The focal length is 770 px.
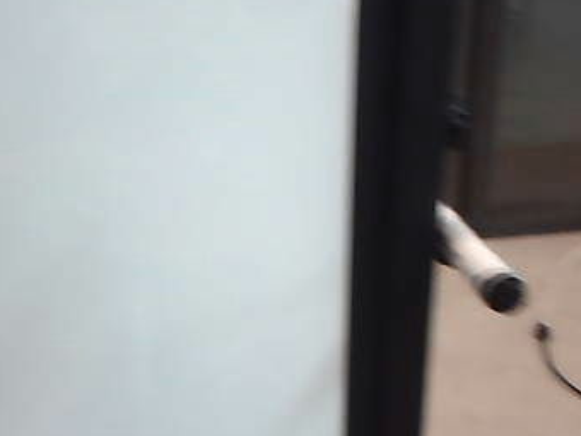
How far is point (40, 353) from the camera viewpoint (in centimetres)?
33.3

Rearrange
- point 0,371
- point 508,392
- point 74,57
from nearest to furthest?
point 74,57
point 0,371
point 508,392

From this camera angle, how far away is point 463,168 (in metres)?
2.061

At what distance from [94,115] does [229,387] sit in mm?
138

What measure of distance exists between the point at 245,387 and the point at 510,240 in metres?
1.937

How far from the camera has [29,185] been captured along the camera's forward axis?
0.995 ft

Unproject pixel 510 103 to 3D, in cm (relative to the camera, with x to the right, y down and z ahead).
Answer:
(55.9, -29.2, 199.2)

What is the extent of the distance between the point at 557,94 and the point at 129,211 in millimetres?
1873

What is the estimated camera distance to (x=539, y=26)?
1.916 m

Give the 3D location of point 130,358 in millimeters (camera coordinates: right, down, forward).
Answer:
(-70, 62, 340)

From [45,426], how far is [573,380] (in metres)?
1.436

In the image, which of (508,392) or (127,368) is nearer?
(127,368)

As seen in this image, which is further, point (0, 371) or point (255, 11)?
point (0, 371)

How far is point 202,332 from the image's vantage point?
34.0 cm

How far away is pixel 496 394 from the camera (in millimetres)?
1553

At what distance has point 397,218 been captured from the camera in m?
0.314

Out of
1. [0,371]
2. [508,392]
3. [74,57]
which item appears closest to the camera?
[74,57]

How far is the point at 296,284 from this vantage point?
0.336 metres

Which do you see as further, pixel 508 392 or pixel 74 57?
pixel 508 392

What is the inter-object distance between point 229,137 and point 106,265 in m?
0.075

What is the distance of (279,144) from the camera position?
309 millimetres

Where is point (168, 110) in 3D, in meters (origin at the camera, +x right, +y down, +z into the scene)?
(-0.047, -0.041, 0.298)

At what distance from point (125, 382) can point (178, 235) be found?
0.248 feet
